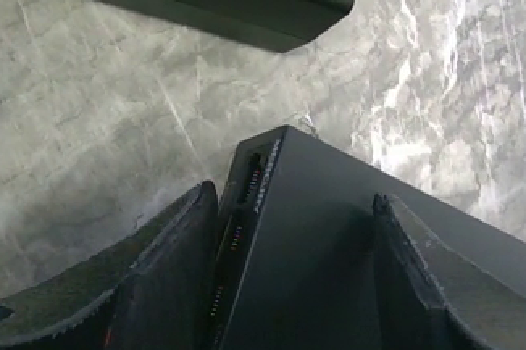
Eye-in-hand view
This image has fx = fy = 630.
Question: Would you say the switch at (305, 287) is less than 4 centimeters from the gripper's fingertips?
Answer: yes

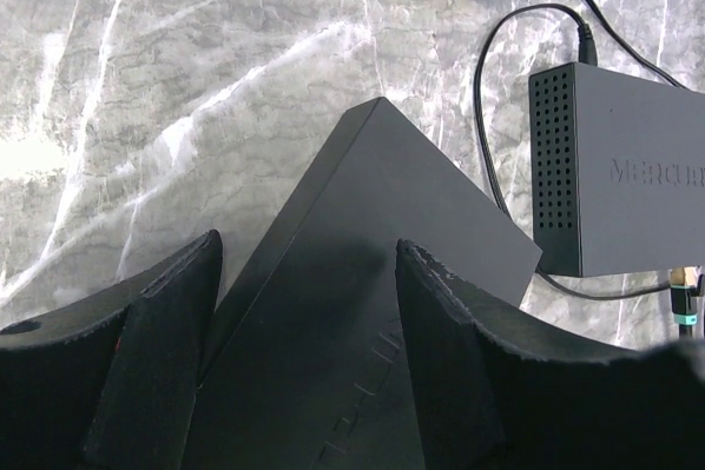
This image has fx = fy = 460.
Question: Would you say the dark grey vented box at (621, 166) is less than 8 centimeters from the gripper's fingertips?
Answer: no

